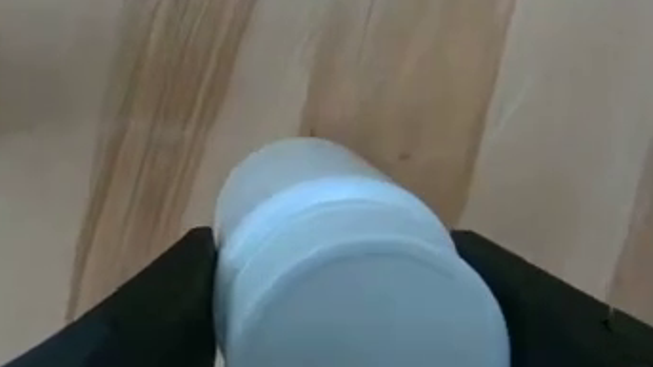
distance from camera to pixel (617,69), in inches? 6.7 in
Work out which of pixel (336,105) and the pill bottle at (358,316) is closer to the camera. The pill bottle at (358,316)
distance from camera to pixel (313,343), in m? 0.078 m
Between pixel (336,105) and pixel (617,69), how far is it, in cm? 7.8 cm
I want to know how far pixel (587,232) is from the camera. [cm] 17.4 cm
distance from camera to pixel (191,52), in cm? 14.4 cm
